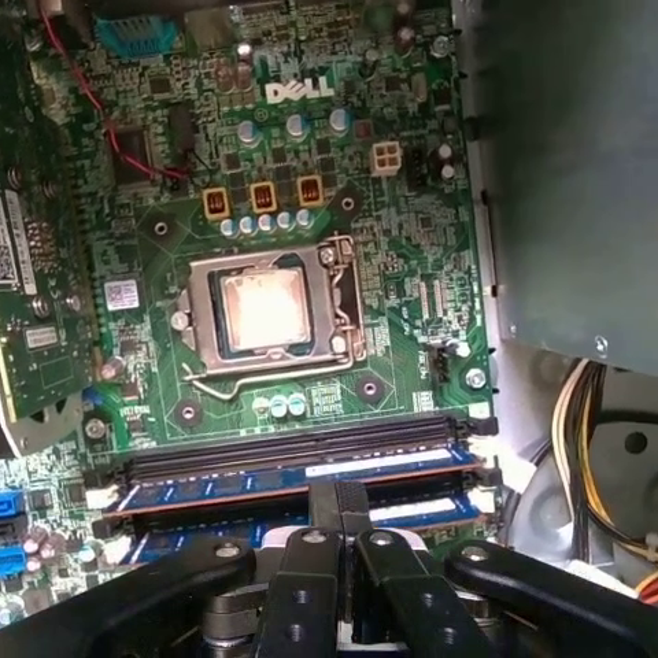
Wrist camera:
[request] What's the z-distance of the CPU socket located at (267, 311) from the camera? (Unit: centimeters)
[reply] ~21.5 cm
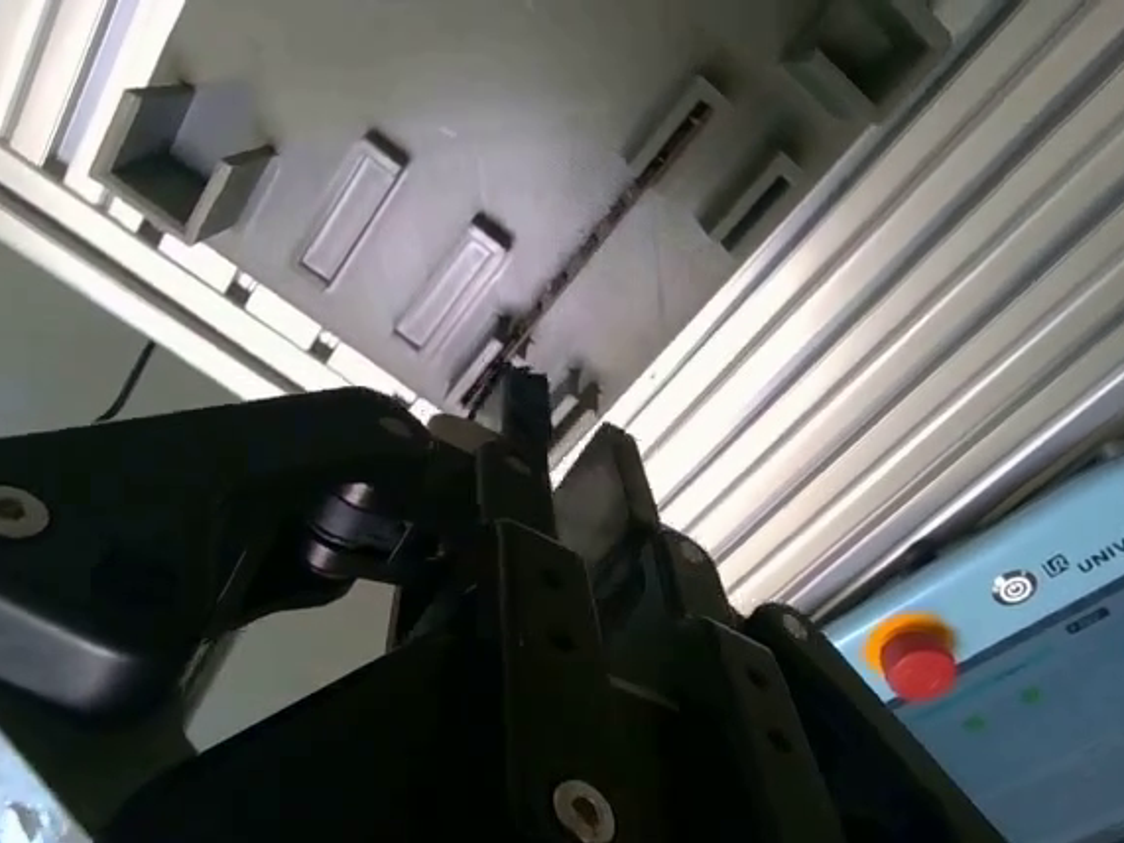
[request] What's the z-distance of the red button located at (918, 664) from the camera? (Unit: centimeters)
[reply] ~32.2 cm
